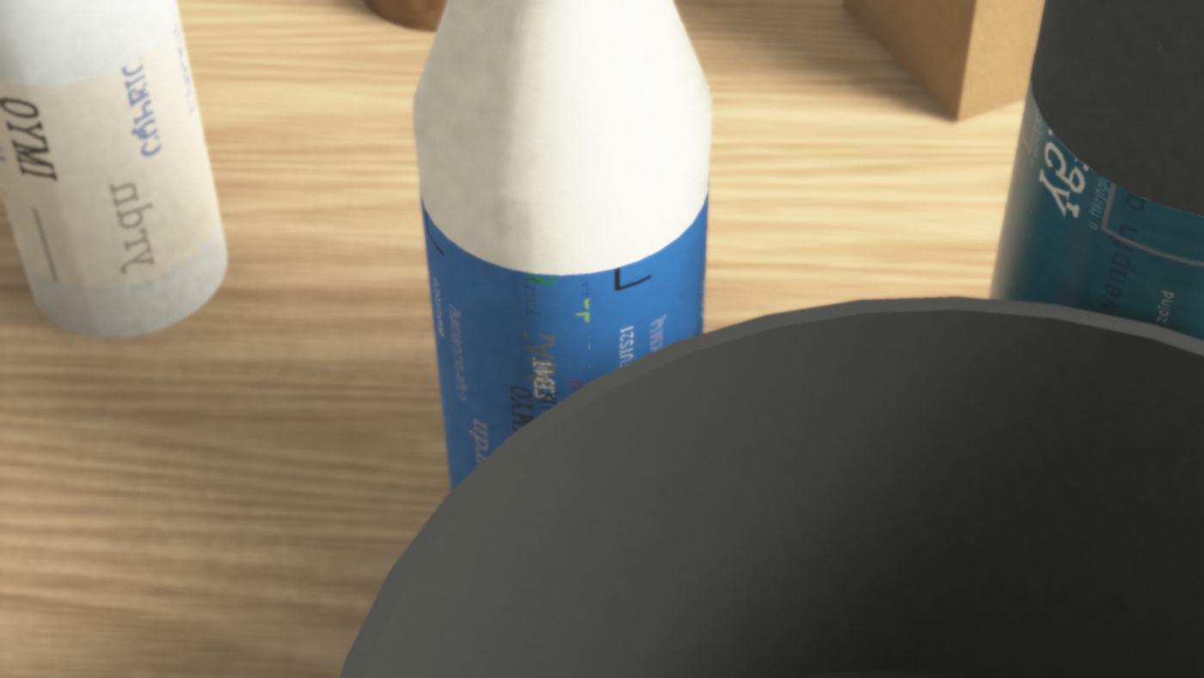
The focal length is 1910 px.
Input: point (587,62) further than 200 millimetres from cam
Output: Yes
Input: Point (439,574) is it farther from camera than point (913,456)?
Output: No
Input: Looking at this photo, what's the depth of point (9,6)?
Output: Maybe 359 millimetres.
